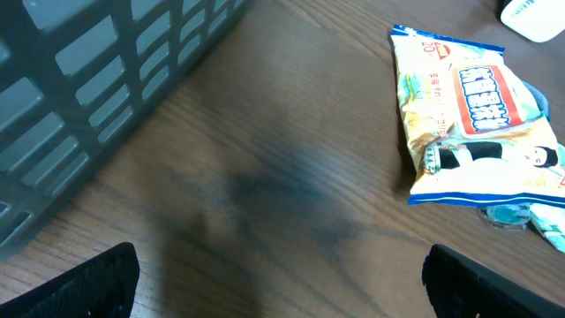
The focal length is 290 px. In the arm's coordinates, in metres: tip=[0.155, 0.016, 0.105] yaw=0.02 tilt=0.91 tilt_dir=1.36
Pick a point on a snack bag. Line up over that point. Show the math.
Snack bag: pixel (481, 140)
Where the gripper would land: (235, 273)
Error right in the picture ≈ 0.180 m
Error up in the picture ≈ 0.100 m
Picture right, in the arm's axes = (cos(yaw), sin(yaw)) = (cos(0.02), sin(0.02)) = (1.000, 0.020)
Picture up, in the arm's axes = (-sin(yaw), cos(yaw)) = (-0.020, 1.000)
Move = error right * picture right + error up * picture up = 0.180 * (1.000, 0.020) + 0.100 * (-0.020, 1.000) = (0.178, 0.104) m
New position = tip + move = (0.155, 0.016) + (0.178, 0.104) = (0.333, 0.120) m
Distance to move = sqrt(0.178^2 + 0.104^2) = 0.206 m
Already lined up (within 0.02 m)? 0.206 >= 0.02, so no
